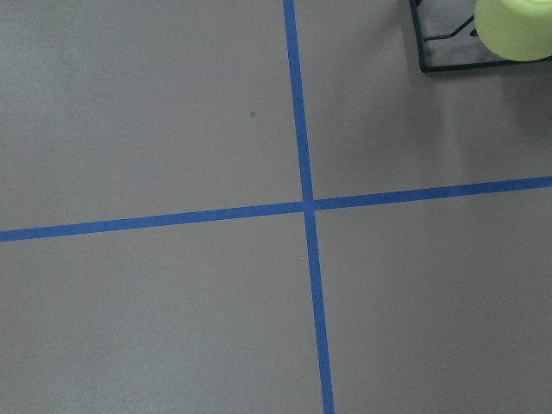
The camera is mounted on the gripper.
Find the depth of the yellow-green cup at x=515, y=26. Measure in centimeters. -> 24.3 cm
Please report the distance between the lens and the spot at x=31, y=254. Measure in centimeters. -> 39.2 cm
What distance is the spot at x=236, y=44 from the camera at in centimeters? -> 38.0 cm
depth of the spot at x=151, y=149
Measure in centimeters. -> 38.5 cm
